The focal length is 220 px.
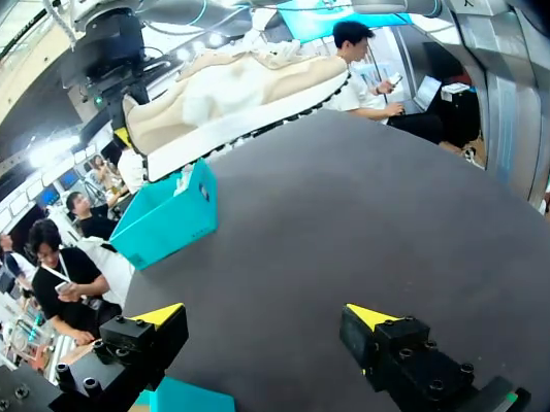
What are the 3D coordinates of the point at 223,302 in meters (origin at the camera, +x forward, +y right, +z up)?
(0.359, -0.093, -0.173)

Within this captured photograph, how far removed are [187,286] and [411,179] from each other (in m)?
0.545

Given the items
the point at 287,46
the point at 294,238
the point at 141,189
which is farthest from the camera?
the point at 141,189

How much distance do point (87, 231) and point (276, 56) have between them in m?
2.119

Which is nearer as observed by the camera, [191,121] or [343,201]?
[191,121]

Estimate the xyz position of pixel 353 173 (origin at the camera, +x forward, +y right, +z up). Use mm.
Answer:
(513, 194, 83)

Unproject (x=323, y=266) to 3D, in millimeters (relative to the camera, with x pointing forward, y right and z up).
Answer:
(342, 80, -98)

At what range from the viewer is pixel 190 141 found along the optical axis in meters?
0.212

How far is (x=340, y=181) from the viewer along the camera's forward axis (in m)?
0.507

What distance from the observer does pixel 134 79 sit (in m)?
0.182

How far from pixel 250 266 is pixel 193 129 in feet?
0.930

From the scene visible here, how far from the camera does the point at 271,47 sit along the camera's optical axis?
204 mm

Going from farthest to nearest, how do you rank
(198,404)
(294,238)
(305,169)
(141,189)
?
(141,189), (305,169), (294,238), (198,404)

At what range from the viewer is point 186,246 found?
1.818 ft

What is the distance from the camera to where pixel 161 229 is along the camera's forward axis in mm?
511

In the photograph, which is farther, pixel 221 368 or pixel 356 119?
pixel 356 119

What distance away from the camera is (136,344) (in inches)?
2.13

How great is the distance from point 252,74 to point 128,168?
65.93 inches

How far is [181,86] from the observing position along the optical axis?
0.185m

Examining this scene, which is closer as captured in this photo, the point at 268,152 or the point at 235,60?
the point at 235,60

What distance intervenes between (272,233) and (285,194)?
14.0 centimetres

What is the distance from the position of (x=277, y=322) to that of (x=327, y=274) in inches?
4.29

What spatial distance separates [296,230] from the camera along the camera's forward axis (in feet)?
1.429
